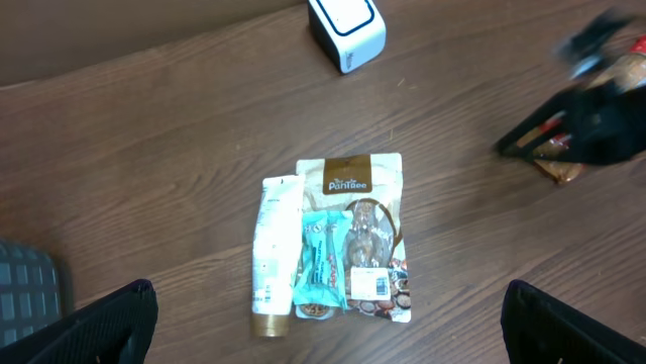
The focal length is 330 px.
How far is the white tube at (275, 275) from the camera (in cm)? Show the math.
Real size ≈ 21.5 cm
Edges: (274, 336), (279, 177)
Apparent size = √((279 − 274)² + (336 − 177)²) = 159 px
Distance = focal length × real size / apparent size = 330 × 21.5 / 159 = 44.6 cm
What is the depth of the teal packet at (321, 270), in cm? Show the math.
Real size ≈ 12.0 cm
Edges: (320, 303), (325, 211)
Apparent size = √((325 − 320)² + (303 − 211)²) = 92 px
Distance = focal length × real size / apparent size = 330 × 12.0 / 92 = 43.0 cm
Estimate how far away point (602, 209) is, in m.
0.48
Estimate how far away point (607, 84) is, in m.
0.28
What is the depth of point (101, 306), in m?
0.07
